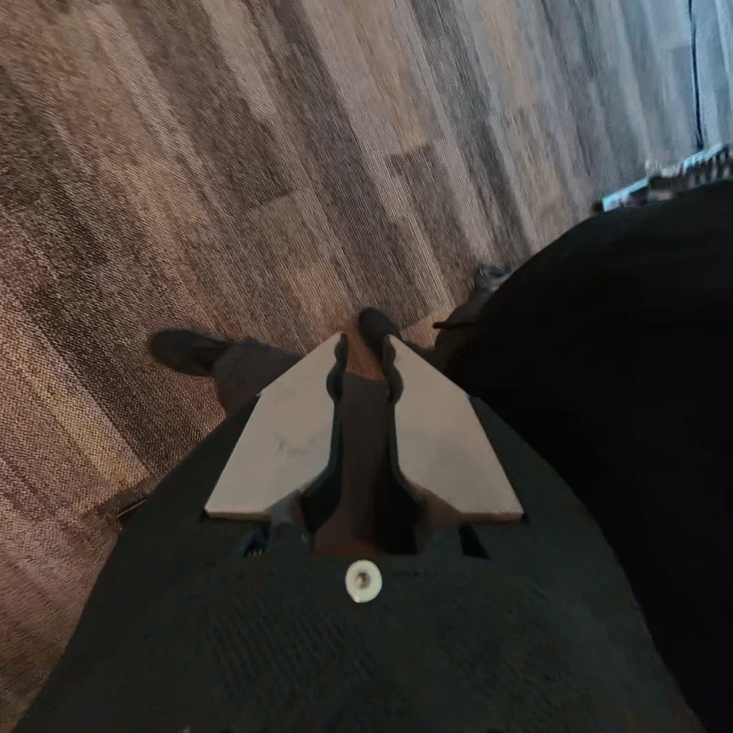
- pixel (427, 18) depth: 38.6 in
- pixel (641, 85) observed depth: 53.0 in
- depth reading for pixel (33, 478): 28.2 in
- farther from viewpoint pixel (185, 233) vs pixel (628, 303): pixel (185, 233)
- pixel (678, 23) depth estimate: 55.0 in
- pixel (351, 693) camera distance: 1.5 in
- est. distance pixel (628, 303) to pixel (427, 18): 53.7 in
